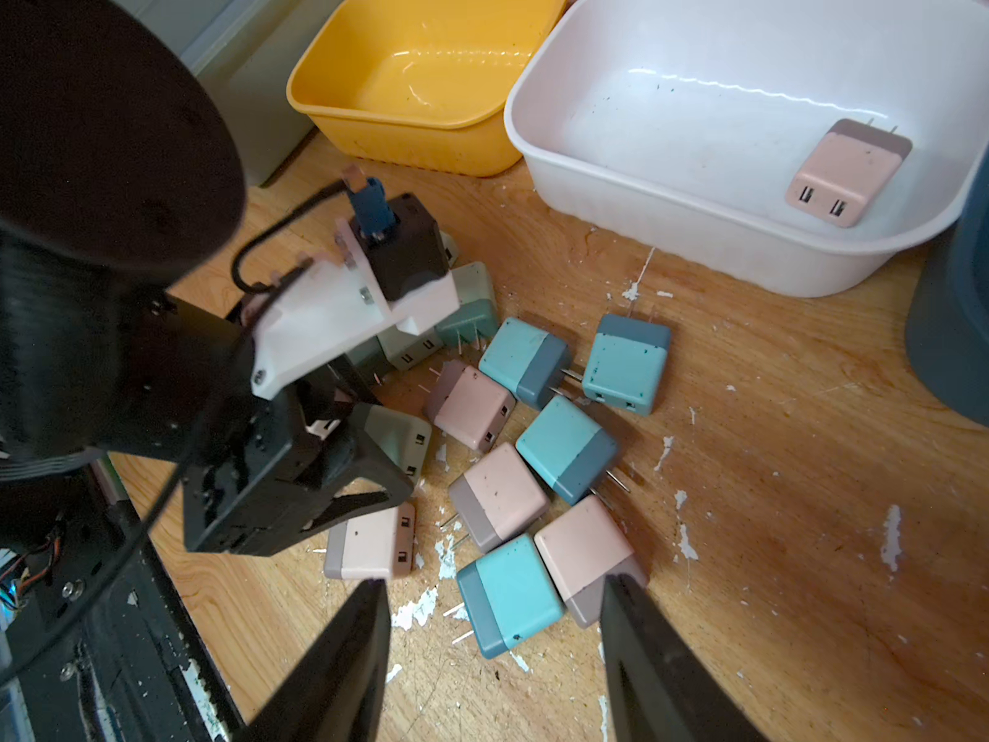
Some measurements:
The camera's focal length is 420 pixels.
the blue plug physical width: 4 cm
